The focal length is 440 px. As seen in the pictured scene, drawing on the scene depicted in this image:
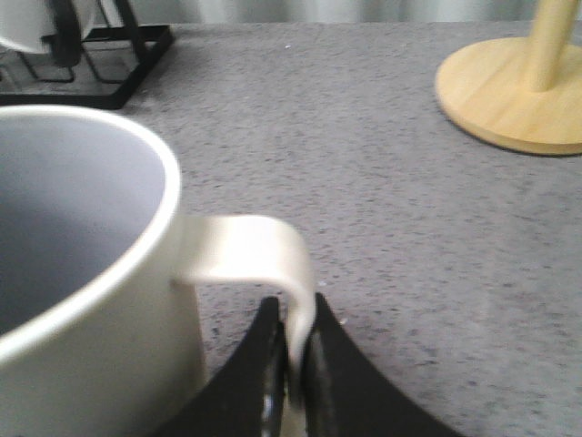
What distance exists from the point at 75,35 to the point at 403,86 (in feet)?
0.747

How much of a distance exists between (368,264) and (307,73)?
0.195 m

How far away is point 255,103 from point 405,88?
0.109 m

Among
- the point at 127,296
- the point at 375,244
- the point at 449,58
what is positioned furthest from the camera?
the point at 449,58

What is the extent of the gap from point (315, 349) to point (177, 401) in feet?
0.094

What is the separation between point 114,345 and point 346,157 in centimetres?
22.6

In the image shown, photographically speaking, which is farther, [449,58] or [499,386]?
[449,58]

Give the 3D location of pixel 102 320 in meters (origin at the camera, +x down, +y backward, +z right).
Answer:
(0.014, -0.058, -0.025)

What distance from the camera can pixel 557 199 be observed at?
228 mm

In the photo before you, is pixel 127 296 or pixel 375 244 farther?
pixel 375 244

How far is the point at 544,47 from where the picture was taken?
273mm

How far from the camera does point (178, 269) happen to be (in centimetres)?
7.3

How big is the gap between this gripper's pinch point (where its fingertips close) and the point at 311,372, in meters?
0.032

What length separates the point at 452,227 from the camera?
0.735 feet

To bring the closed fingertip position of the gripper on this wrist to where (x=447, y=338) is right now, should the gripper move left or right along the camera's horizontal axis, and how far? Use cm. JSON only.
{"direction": "right", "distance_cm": 6.2}

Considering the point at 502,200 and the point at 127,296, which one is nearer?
the point at 127,296

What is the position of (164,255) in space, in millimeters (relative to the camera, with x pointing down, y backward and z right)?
(7, -68, -20)

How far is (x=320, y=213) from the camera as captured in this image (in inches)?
9.55

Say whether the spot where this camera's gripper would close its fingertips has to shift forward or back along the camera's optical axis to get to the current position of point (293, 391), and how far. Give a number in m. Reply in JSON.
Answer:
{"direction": "back", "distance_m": 0.020}

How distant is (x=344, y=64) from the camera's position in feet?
1.169

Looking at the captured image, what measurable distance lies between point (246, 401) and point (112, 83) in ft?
1.214

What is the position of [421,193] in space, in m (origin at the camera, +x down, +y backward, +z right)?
(-0.009, -0.244, 0.070)

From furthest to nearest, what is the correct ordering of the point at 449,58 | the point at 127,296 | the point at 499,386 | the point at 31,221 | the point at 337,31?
the point at 337,31, the point at 449,58, the point at 499,386, the point at 31,221, the point at 127,296

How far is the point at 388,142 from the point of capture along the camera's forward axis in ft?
0.919

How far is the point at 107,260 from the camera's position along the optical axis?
0.374ft

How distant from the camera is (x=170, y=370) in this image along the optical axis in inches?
3.17

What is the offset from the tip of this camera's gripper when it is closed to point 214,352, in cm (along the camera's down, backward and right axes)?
(2.9, -7.1, -3.5)
